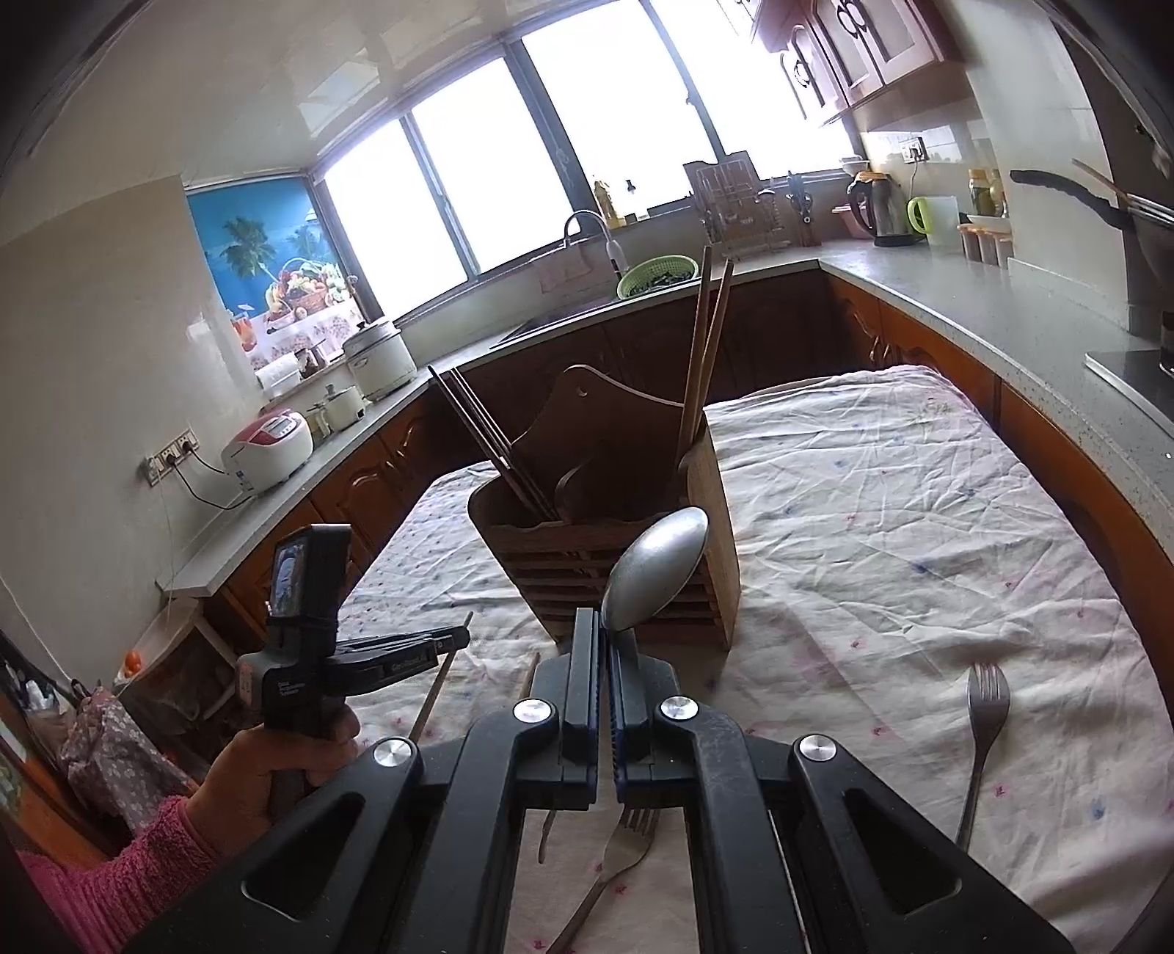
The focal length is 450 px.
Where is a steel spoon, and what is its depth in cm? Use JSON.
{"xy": [655, 569], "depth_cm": 10.4}
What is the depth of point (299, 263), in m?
1.696
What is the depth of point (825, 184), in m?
1.248
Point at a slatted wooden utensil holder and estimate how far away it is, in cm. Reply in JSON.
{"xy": [588, 514], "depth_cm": 25.9}
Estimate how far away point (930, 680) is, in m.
0.194
